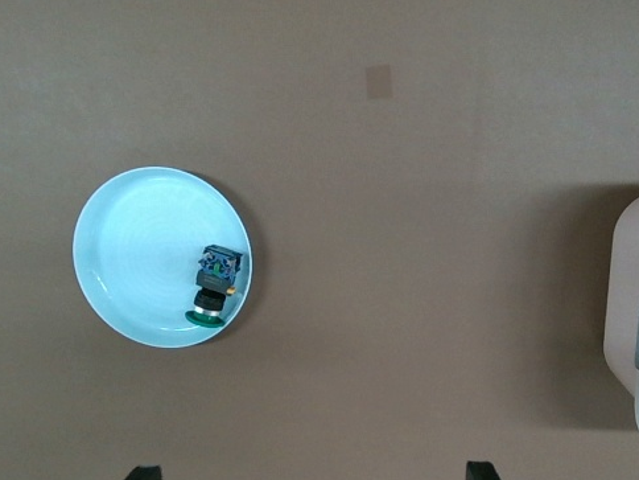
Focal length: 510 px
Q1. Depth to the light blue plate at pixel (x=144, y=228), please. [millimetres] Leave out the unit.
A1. 523

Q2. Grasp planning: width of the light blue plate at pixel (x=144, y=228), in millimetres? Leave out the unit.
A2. 186

